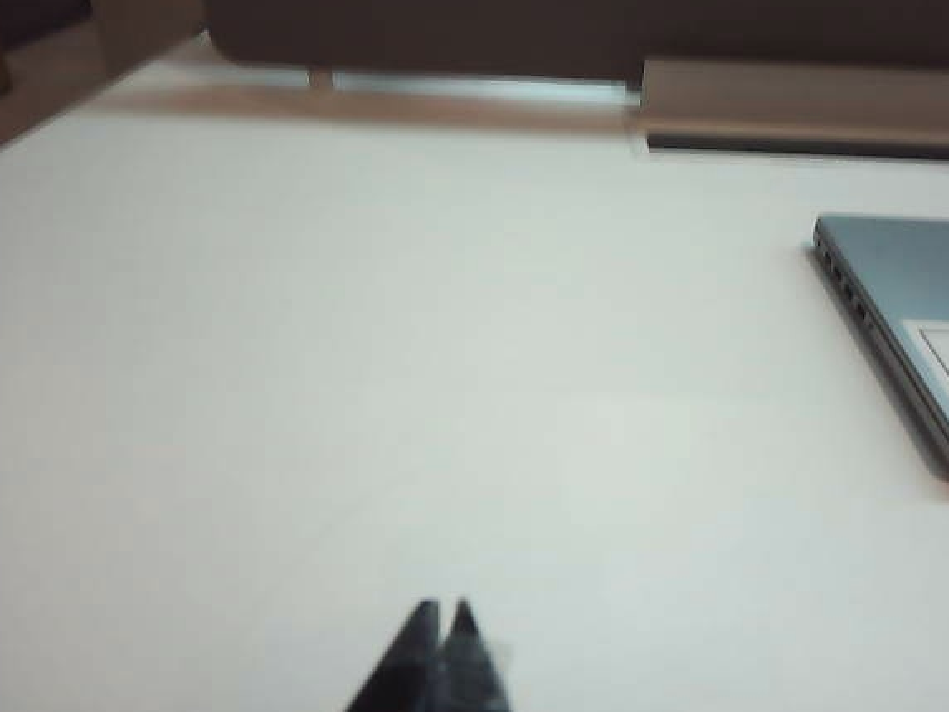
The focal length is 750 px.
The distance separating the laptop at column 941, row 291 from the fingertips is 40.2 centimetres.
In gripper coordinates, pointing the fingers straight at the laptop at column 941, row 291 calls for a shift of 23.7 centimetres to the right and 10.4 centimetres down.
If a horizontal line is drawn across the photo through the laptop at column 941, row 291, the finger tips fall below it.
